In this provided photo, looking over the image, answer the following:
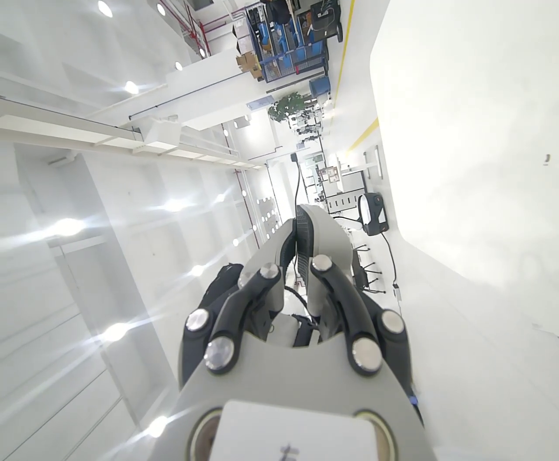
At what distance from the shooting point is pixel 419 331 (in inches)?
107.18

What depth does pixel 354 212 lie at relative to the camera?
12.693 ft

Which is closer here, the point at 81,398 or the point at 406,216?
the point at 406,216

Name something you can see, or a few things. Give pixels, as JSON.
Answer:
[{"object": "zip tie", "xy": [297, 185]}]

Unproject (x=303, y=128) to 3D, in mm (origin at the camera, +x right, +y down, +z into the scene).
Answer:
(242, -3013, 6687)

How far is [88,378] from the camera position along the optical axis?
3193 mm

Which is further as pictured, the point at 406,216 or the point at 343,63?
the point at 343,63

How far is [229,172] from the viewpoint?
7.498m

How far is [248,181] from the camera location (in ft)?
26.352

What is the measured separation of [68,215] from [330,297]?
5.255 meters

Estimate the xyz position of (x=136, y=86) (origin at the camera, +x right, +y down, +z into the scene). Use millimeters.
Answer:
(-3900, -3145, 4756)

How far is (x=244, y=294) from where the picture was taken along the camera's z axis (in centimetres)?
7.7

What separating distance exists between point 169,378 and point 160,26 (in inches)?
331.68

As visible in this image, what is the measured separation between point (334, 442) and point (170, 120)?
19.962ft

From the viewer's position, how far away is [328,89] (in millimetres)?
4682

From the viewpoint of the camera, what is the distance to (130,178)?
14.208 feet

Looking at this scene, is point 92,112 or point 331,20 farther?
point 92,112

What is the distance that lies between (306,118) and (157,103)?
4.003 metres
